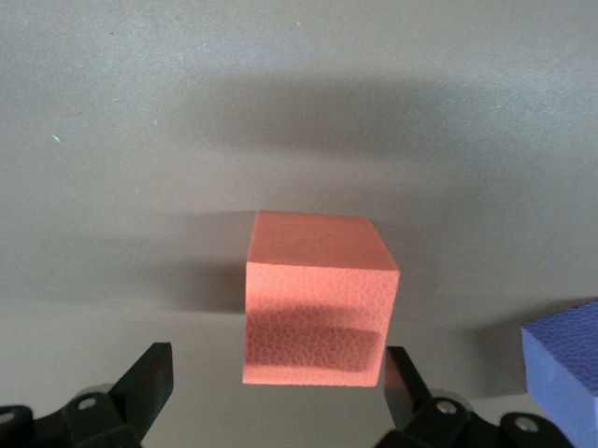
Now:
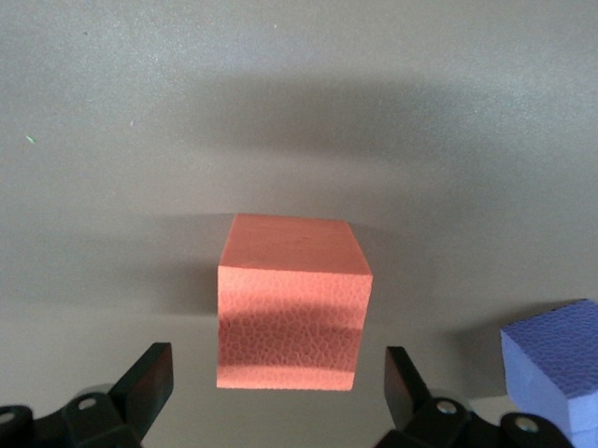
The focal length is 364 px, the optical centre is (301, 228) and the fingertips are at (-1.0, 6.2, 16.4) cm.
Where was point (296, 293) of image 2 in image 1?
[324, 289]
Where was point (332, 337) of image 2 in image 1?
[358, 333]
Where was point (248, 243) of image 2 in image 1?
[273, 239]
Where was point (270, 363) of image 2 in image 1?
[296, 359]
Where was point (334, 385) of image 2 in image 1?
[360, 380]
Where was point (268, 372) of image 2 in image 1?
[294, 368]
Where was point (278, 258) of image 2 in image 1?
[305, 254]
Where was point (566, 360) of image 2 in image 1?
[591, 358]
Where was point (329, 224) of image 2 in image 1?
[351, 221]
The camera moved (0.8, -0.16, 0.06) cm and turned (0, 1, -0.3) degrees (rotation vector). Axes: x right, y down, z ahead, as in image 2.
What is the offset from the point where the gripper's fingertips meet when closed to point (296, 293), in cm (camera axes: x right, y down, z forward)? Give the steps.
Match in image 1: (324, 289)
Lens distortion: small
Without the rotation = (324, 289) rotated by (0, -1, 0.3) degrees = (317, 289)
Parallax in x = 317 − 296 = 21 px
Pixels from centre = 317 − 301 = 16 px
Depth = (focal length × move right − pixels from centre × move ahead) / parallax = (364 × 0.8 − 16 × 0.06) / 21 = (291.2 − 0.96) / 21 = 290.24 / 21 = 13.8 cm
Right of the camera = (x − centre x) × depth / focal length = (296 − 301) × 13.8 / 364 = -0.2 cm
Down from the camera = (y − centre y) × depth / focal length = (293 − 228) × 13.8 / 364 = 2.5 cm
From the fingertips = (right, down, depth) − fingertips = (-0.2, 2.5, 13.8) − (-1.0, 6.2, 16.4) = (0.8, -3.7, -2.6) cm
Between the fingers? no
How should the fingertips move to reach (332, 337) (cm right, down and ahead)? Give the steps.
Match in image 1: (358, 333)
Lens distortion: small
Without the rotation = (358, 333) rotated by (0, -1, 0.3) degrees = (351, 333)
Parallax in x = 351 − 332 = 19 px
Pixels from centre = 351 − 301 = 50 px
Depth = (focal length × move right − pixels from centre × move ahead) / parallax = (364 × 0.8 − 50 × 0.06) / 19 = (291.2 − 3) / 19 = 288.2 / 19 = 15.2 cm
Right of the camera = (x − centre x) × depth / focal length = (332 − 301) × 15.2 / 364 = 1.3 cm
Down from the camera = (y − centre y) × depth / focal length = (337 − 228) × 15.2 / 364 = 4.6 cm
From the fingertips = (right, down, depth) − fingertips = (1.3, 4.6, 15.2) − (-1.0, 6.2, 16.4) = (2.3, -1.6, -1.2) cm
Between the fingers? maybe
